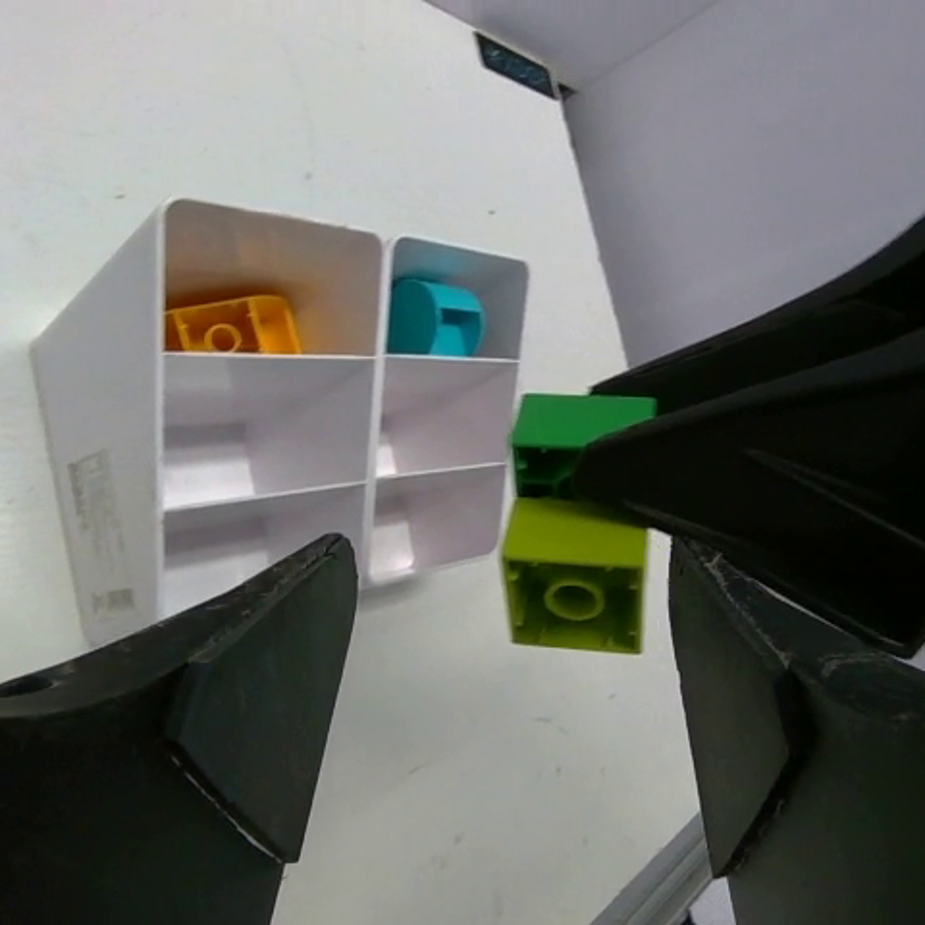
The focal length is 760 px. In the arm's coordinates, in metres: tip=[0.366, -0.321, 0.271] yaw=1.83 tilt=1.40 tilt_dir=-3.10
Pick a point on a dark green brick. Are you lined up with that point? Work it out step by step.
Dark green brick: at (569, 428)
Spot straight below the gripper: (29, 670)
Gap right in the picture ~ 0.015 m
Gap up in the picture ~ 0.032 m
Picture right, in the arm's axes = (cos(yaw), sin(yaw)) = (cos(1.83), sin(1.83)) = (-0.256, 0.967)
Picture up, in the arm's axes = (-sin(yaw), cos(yaw)) = (-0.967, -0.256)
Move = gap right * picture right + gap up * picture up = 0.015 * (-0.256, 0.967) + 0.032 * (-0.967, -0.256) = (-0.035, 0.006) m
New position = tip + move = (0.366, -0.321) + (-0.035, 0.006) = (0.331, -0.315) m
Length of the move = sqrt((-0.035)**2 + 0.006**2) = 0.036 m
Lined up (within 0.02 m)? 0.036 >= 0.02, so no
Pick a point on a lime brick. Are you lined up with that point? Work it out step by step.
Lime brick: at (577, 596)
Spot straight below the gripper: (29, 670)
Gap right in the picture ~ 0.033 m
Gap up in the picture ~ 0.000 m
Picture right, in the arm's axes = (cos(yaw), sin(yaw)) = (cos(1.83), sin(1.83)) = (-0.256, 0.967)
Picture up, in the arm's axes = (-sin(yaw), cos(yaw)) = (-0.967, -0.256)
Move = gap right * picture right + gap up * picture up = 0.033 * (-0.256, 0.967) + 0.000 * (-0.967, -0.256) = (-0.008, 0.032) m
New position = tip + move = (0.366, -0.321) + (-0.008, 0.032) = (0.358, -0.289) m
Length of the move = sqrt((-0.008)**2 + 0.032**2) = 0.033 m
Lined up (within 0.02 m)? 0.033 >= 0.02, so no
